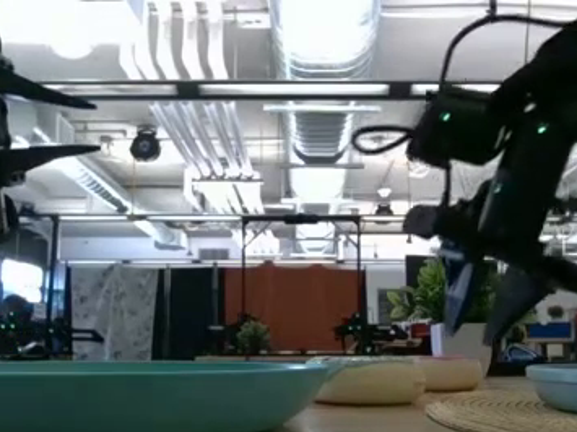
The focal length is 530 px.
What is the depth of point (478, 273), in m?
0.454
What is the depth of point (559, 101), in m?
0.463
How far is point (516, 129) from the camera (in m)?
0.473
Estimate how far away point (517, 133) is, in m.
0.469
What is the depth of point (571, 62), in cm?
44.2
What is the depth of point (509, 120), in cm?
48.4
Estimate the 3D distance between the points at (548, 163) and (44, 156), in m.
0.419
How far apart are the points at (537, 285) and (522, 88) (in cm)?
17.2
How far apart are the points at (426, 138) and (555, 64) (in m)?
0.120
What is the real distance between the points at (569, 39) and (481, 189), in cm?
13.9
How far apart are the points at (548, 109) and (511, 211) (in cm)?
10.7
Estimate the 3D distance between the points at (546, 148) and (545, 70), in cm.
6.4
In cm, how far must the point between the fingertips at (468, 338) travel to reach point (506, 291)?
6.0
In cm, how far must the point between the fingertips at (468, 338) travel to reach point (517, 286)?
6.7
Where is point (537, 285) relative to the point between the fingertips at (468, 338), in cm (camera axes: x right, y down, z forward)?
5.6, -5.0, -1.9
